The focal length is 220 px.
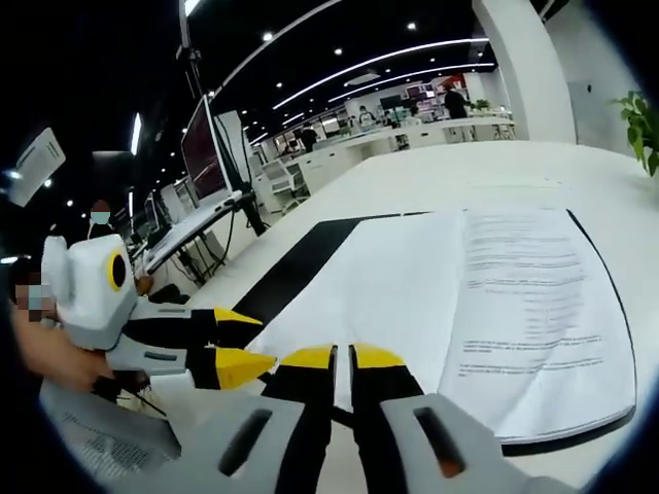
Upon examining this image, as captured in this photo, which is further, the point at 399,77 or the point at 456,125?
the point at 399,77

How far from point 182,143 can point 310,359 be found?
30.40 inches

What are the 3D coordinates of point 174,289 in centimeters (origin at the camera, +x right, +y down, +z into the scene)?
(-119.5, 27.1, 123.9)

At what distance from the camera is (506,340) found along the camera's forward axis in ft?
0.37

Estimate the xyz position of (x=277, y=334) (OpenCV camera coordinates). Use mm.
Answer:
(-66, 90, 218)

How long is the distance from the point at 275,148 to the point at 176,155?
8.891ft

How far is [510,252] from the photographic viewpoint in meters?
0.18

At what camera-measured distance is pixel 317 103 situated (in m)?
4.99

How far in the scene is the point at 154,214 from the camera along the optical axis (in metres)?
0.93

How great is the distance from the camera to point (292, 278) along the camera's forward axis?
0.31 metres

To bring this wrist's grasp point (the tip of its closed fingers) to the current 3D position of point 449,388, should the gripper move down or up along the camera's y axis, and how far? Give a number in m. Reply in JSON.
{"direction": "down", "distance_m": 0.026}

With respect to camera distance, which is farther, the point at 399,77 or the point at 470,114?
the point at 399,77

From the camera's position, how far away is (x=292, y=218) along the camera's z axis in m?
0.57

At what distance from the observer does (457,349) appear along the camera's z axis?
0.13m

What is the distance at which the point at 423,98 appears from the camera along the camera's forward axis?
3.61 metres

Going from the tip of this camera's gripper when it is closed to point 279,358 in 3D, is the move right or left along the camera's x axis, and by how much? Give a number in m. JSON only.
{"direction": "left", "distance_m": 0.061}

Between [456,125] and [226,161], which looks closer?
[226,161]

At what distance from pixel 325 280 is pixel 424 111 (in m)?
4.64

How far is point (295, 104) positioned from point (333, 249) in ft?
20.32

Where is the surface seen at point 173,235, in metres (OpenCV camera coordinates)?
(-0.402, -0.042, 0.418)

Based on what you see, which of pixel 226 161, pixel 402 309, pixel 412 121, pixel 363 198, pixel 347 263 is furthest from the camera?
pixel 412 121

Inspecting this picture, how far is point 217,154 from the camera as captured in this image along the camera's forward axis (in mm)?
366

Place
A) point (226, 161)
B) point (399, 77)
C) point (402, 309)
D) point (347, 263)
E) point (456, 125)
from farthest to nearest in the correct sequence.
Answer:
point (399, 77) → point (456, 125) → point (226, 161) → point (347, 263) → point (402, 309)

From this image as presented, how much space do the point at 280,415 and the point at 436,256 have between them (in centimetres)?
22.1

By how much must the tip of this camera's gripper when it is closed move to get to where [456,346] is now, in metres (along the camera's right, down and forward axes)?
(0.082, 0.006, 0.006)

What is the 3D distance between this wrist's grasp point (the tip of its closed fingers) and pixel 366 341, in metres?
0.05

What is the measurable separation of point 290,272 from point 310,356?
24.9 centimetres
